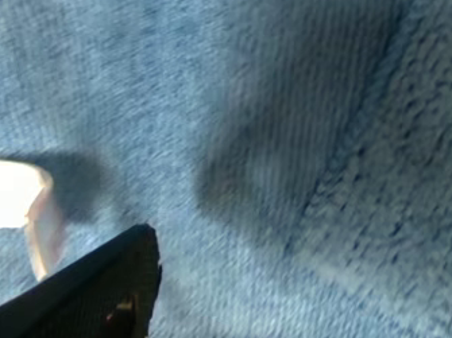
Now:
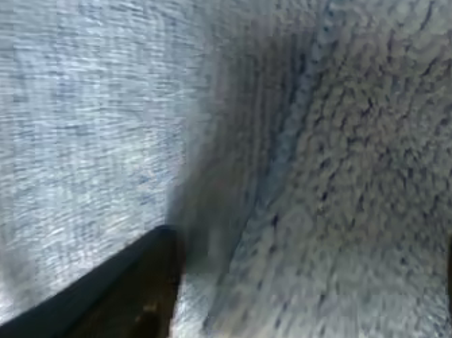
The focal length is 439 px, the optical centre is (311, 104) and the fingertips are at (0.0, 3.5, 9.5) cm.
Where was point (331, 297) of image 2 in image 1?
[405, 228]
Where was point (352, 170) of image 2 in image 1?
[437, 111]
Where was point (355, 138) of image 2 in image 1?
[443, 81]
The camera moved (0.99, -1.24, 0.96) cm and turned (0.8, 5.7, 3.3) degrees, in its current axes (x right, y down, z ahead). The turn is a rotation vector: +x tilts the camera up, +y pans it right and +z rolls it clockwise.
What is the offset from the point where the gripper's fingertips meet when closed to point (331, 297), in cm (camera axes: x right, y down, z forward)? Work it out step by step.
Match in image 1: (405, 228)
Lens distortion: small
Corrected for the turn = (405, 228) rotated by (-0.8, -5.7, -3.3) degrees = (367, 228)
Disparity in y = 228 - 297 = -69 px
Pixels from centre = 228 - 104 = 124 px
Depth = (focal length × move down - pixels from centre × move ahead) / disparity = (439 × (-1.24) - 124 × 0.96) / (-69) = (-544.36 - 119.04) / (-69) = -663.4 / (-69) = 9.6 cm
Right of the camera = (x - centre x) × depth / focal length = (331 - 311) × 9.6 / 439 = 0.4 cm
Down from the camera = (y - centre y) × depth / focal length = (297 - 104) × 9.6 / 439 = 4.2 cm
Offset = (right, down, depth) - fingertips = (0.4, 4.2, 9.6) - (0.0, 3.5, 9.5) = (0.4, 0.7, 0.1) cm
Would closing now pinch that exact spot? yes
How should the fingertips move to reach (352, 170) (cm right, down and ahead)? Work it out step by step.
Match in image 1: (437, 111)
Lens distortion: small
Corrected for the turn = (437, 111) rotated by (-0.8, -5.7, -3.3) degrees = (391, 111)
Disparity in y = 111 - 170 = -59 px
Pixels from centre = 111 - 104 = 7 px
Depth = (focal length × move down - pixels from centre × move ahead) / disparity = (439 × (-1.24) - 7 × 0.96) / (-59) = (-544.36 - 6.72) / (-59) = -551.08 / (-59) = 9.3 cm
Right of the camera = (x - centre x) × depth / focal length = (352 - 311) × 9.3 / 439 = 0.9 cm
Down from the camera = (y - centre y) × depth / focal length = (170 - 104) × 9.3 / 439 = 1.4 cm
Offset = (right, down, depth) - fingertips = (0.9, 1.4, 9.3) - (0.0, 3.5, 9.5) = (0.9, -2.1, -0.2) cm
Would closing now pinch that exact spot? no
